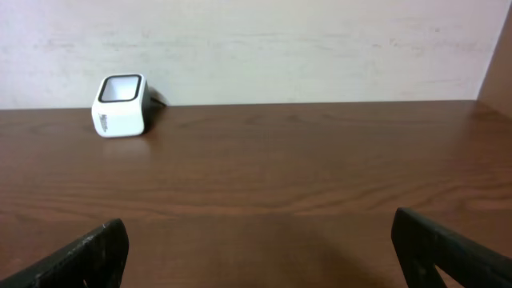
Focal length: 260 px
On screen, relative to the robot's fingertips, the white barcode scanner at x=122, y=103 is higher.
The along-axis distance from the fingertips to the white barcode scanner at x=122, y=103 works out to 14.8 in.
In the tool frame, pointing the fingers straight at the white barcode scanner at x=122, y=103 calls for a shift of 9.4 in to the left and 2.2 in down.
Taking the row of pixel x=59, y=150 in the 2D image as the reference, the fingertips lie below it.
